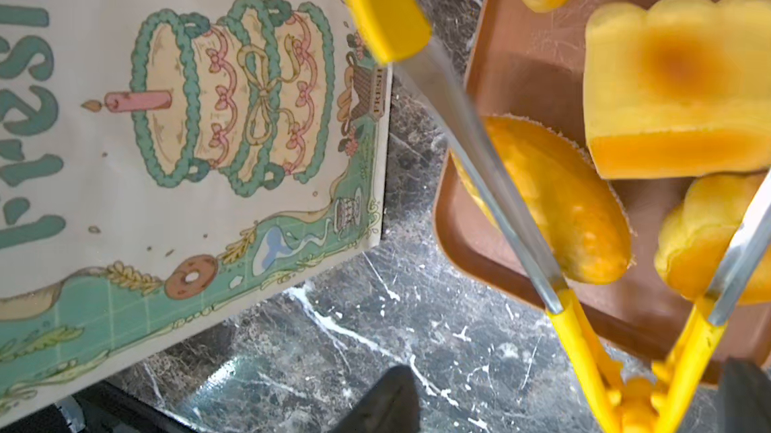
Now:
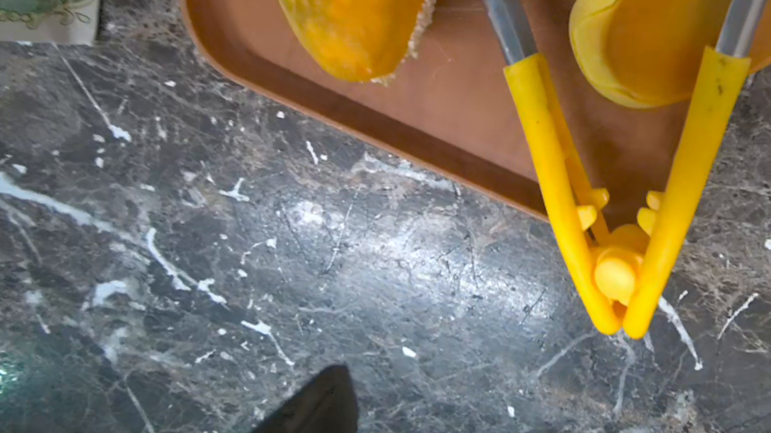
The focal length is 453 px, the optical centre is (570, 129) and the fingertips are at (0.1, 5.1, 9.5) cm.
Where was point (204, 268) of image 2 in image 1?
[444, 382]
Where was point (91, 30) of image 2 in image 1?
[378, 236]
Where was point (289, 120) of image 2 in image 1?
[494, 292]
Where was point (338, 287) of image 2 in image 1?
[529, 401]
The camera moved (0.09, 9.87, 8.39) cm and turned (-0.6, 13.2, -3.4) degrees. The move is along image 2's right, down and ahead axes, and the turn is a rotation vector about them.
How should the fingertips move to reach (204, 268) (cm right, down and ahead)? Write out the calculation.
Match in image 1: (444, 382)
Lens distortion: small, but non-square pixels can throw off triangulation
Depth by eye ≈ 21.6 cm
Right of the camera ≈ -17.6 cm
Down from the camera ≈ 6.2 cm
Offset = (right, down, depth) - fingertips = (-17.6, 6.2, 21.6) - (0.1, 5.1, 9.5) = (-17.7, 1.1, 12.1) cm
Would the fingertips close on that exact spot? no
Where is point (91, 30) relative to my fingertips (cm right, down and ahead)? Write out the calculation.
Match in image 1: (378, 236)
Lens distortion: small, but non-square pixels can throw off triangulation
Depth by eye ≈ 20.0 cm
Right of the camera ≈ -21.3 cm
Down from the camera ≈ -4.1 cm
Offset = (right, down, depth) - fingertips = (-21.3, -4.1, 20.0) - (0.1, 5.1, 9.5) = (-21.4, -9.2, 10.5) cm
Would the fingertips close on that exact spot? no
